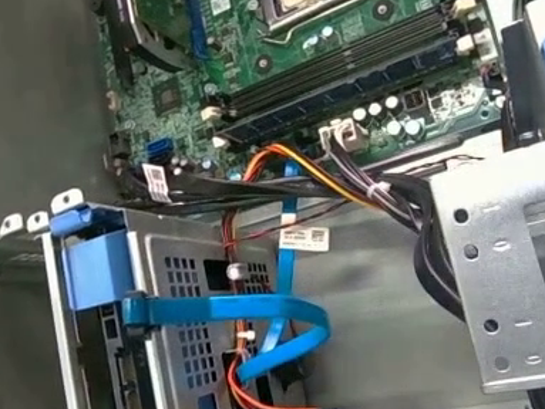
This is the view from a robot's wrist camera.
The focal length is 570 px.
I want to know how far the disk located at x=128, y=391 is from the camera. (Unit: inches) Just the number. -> 8
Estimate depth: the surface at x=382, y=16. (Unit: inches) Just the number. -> 13
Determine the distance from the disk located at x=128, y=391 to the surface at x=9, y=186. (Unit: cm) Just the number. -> 14
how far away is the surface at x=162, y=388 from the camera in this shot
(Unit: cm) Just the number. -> 21
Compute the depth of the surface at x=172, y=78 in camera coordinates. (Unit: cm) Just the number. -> 39
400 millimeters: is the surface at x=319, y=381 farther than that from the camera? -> Nope
